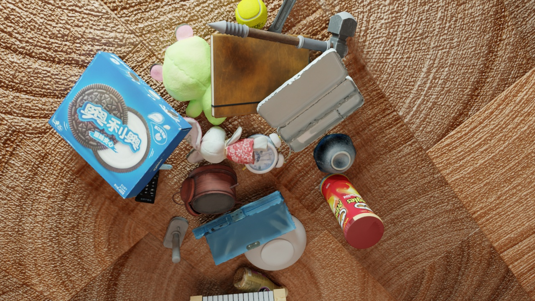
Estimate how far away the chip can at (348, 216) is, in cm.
90.8
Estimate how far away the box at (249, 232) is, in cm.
94.2
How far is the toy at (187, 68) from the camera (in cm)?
80.5
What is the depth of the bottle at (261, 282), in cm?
106.6
